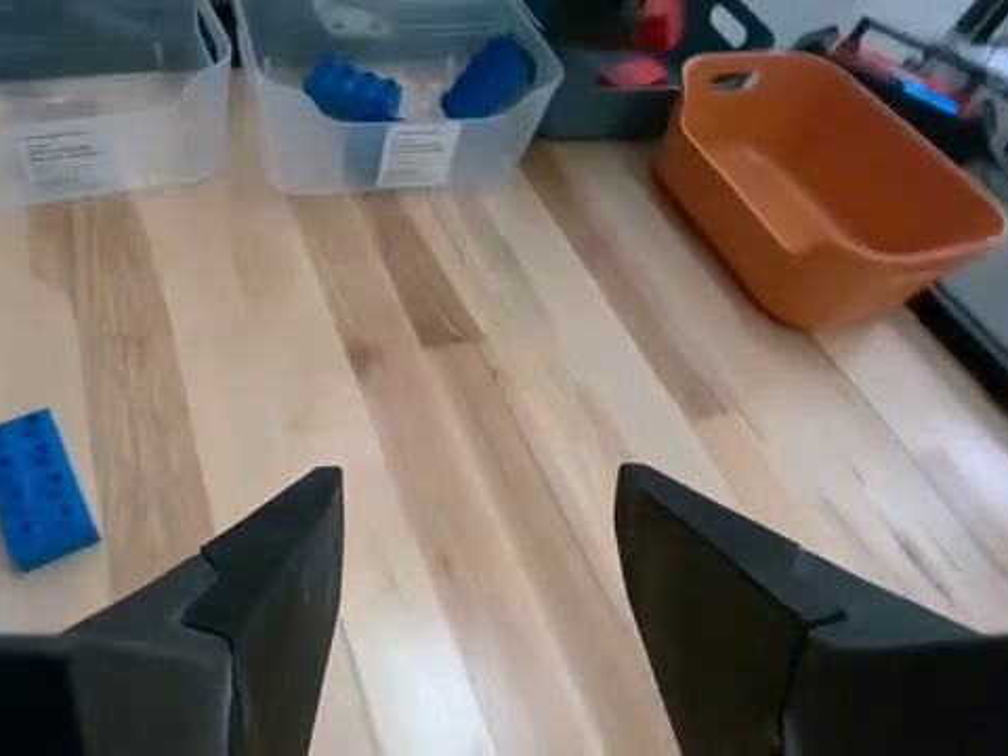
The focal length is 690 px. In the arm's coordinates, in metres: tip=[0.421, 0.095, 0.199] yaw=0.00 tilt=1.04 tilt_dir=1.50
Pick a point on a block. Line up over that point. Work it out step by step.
Block: pixel (47, 526)
Spot straight below the gripper: (377, 752)
Error right in the picture ~ -0.140 m
Error up in the picture ~ 0.073 m
Picture right, in the arm's axes = (cos(yaw), sin(yaw)) = (cos(0.00), sin(0.00)) = (1.000, 0.000)
Picture up, in the arm's axes = (-sin(yaw), cos(yaw)) = (0.000, 1.000)
Move = error right * picture right + error up * picture up = -0.140 * (1.000, 0.000) + 0.073 * (0.000, 1.000) = (-0.140, 0.073) m
Target = tip + move = (0.421, 0.095) + (-0.140, 0.073) = (0.281, 0.168) m
Length of the move = sqrt((-0.140)**2 + 0.073**2) = 0.158 m
Lined up before moving (within 0.02 m)? 0.158 >= 0.02, so no
